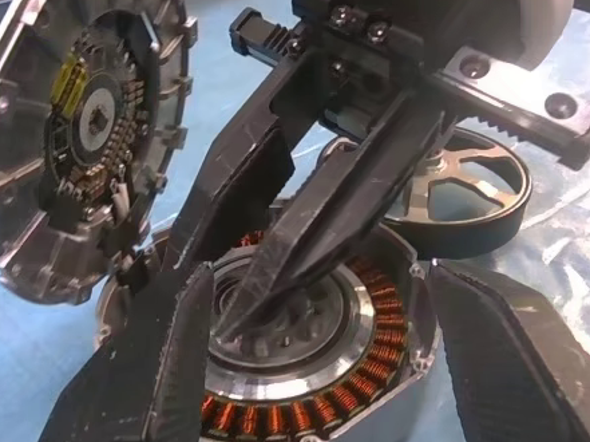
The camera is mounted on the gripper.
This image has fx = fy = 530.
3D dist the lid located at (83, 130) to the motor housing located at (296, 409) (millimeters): 82
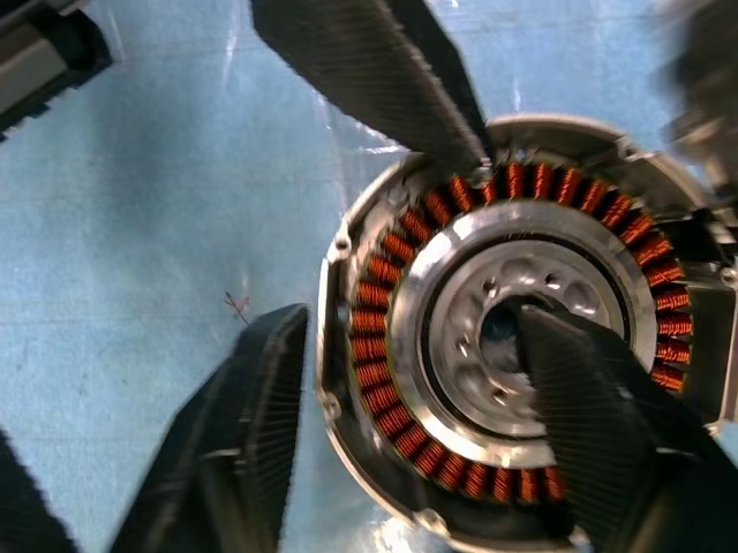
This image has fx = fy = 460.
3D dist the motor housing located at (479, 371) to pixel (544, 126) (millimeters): 56
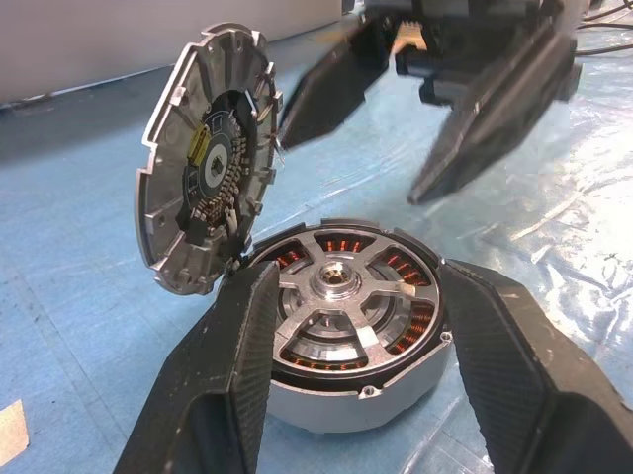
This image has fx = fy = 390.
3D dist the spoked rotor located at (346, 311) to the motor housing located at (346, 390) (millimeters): 32
